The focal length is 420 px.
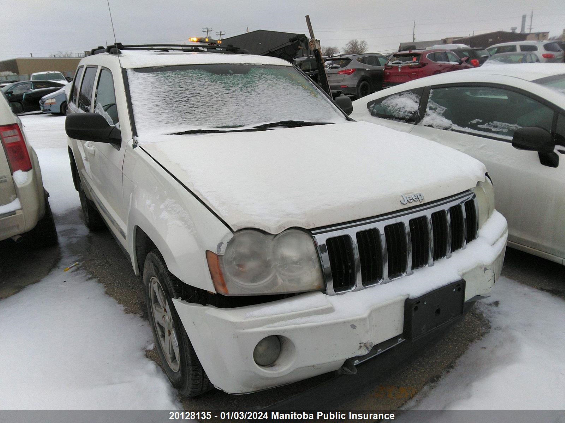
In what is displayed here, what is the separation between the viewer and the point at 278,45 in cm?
1268

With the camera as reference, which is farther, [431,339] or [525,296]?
[525,296]

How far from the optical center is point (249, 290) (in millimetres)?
1577

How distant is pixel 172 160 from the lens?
207 centimetres

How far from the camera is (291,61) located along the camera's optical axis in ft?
39.4

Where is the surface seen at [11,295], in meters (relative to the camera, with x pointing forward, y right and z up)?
(3.21, -2.08, -0.64)

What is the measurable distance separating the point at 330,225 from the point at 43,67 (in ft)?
249

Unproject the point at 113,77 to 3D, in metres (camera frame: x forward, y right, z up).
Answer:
(2.86, -1.16, 0.91)

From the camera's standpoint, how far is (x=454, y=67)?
1310cm

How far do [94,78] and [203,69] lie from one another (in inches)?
42.3

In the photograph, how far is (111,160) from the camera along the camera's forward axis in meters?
2.71

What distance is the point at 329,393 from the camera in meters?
1.71

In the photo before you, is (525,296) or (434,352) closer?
(434,352)

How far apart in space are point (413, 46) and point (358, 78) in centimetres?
1179

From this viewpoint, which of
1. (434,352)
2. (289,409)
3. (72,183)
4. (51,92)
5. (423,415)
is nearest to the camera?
(289,409)

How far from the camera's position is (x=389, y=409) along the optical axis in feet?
6.67

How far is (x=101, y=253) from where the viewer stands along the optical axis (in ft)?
12.9

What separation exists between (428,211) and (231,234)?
939mm

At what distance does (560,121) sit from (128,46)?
144 inches

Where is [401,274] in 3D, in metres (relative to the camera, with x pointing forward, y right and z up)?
(1.83, 0.52, -0.28)

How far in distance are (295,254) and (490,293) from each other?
1.14 meters

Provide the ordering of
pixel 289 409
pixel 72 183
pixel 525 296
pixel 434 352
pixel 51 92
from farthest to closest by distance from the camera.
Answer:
pixel 51 92, pixel 72 183, pixel 525 296, pixel 434 352, pixel 289 409

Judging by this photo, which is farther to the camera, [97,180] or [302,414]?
[97,180]
